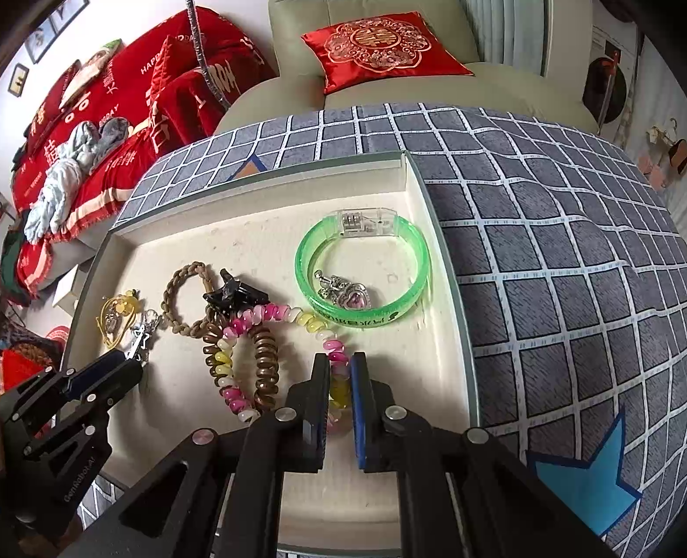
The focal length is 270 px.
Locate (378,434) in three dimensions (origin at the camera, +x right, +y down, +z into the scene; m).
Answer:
(0.010, 0.044, 0.067)

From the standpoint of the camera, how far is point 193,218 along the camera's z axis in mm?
197

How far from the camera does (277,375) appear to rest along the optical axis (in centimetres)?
12.3

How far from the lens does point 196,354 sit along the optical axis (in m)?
0.143

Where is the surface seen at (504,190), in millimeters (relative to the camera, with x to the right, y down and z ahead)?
(126, -71, 176)

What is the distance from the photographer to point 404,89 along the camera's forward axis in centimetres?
49.4

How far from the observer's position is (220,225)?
0.199 m

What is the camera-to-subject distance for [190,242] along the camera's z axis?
198mm

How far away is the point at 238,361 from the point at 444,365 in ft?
0.356

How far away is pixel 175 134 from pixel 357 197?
2.438 feet

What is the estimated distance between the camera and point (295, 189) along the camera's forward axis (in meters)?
0.182

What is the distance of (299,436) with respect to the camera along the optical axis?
0.067 m

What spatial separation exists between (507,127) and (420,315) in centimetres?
25.2

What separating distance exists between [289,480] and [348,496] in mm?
30

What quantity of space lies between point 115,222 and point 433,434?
39.3 cm

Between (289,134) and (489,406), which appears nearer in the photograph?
(489,406)

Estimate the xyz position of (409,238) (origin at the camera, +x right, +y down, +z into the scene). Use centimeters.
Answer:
(3.8, -2.3, 15.2)

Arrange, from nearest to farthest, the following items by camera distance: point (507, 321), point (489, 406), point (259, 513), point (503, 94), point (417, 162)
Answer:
1. point (259, 513)
2. point (489, 406)
3. point (507, 321)
4. point (417, 162)
5. point (503, 94)

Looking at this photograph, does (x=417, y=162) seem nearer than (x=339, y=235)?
No

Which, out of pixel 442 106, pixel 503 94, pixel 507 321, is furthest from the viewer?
pixel 503 94

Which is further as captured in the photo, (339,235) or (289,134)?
(289,134)

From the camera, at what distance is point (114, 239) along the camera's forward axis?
0.654 feet

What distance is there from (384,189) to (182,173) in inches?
10.34
